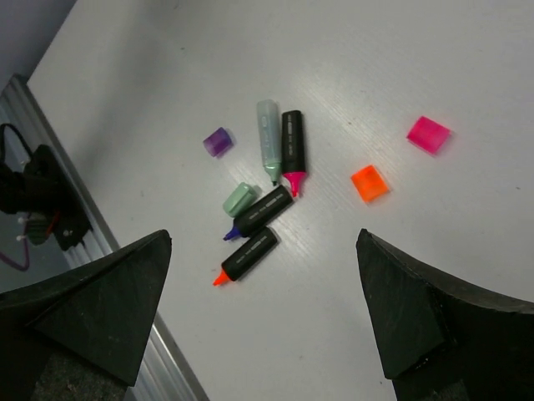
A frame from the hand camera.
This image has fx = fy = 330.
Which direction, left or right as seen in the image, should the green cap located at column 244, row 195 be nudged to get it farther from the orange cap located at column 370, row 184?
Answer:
left
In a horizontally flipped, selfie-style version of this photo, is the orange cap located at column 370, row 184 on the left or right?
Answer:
left
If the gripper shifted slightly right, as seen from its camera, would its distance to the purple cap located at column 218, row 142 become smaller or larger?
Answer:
larger
